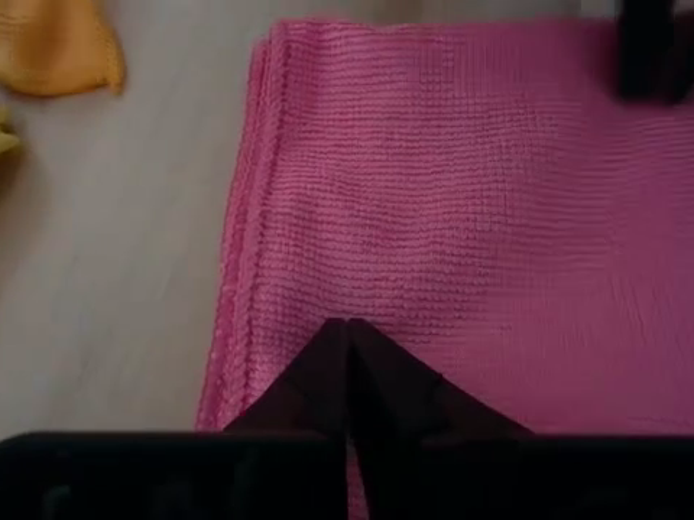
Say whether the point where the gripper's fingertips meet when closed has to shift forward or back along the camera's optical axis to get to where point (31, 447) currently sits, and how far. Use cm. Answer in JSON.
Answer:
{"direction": "back", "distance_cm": 7.8}

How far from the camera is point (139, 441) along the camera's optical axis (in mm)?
34

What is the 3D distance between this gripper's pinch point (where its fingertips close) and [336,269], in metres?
0.018

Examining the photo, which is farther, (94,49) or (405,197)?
(94,49)

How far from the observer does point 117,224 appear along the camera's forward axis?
13.5 centimetres

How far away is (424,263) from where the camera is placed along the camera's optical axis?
0.369 ft

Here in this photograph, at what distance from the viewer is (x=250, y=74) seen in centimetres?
13.0

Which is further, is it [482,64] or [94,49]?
[94,49]

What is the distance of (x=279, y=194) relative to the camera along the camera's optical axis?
0.118 m

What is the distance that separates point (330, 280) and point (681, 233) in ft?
0.271

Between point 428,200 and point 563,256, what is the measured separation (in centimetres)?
3.4

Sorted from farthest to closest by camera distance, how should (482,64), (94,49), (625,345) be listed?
(94,49) > (482,64) > (625,345)

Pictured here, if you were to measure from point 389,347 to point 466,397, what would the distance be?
0.83 inches

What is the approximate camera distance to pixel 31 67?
0.147 m

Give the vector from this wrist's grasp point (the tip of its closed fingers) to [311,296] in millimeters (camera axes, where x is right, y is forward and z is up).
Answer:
(-9, 0, 11)

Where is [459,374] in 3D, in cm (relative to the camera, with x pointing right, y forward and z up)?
(2.5, 10.7, -2.6)

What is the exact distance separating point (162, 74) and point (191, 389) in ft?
0.343

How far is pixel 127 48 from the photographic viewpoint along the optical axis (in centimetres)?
15.8

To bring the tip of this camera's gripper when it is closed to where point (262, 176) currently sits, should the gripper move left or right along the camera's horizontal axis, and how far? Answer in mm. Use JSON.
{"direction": "left", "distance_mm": 23}

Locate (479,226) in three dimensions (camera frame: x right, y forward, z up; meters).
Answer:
(0.031, 0.115, 0.008)

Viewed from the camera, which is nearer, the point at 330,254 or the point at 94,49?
the point at 330,254

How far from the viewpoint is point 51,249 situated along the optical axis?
0.439 ft

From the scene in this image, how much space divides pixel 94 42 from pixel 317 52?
81 mm

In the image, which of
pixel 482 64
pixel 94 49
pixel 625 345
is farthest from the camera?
pixel 94 49

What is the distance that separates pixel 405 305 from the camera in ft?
0.362

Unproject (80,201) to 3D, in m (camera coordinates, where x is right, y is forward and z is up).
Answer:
(-0.083, 0.138, 0.018)

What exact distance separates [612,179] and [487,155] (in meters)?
0.030
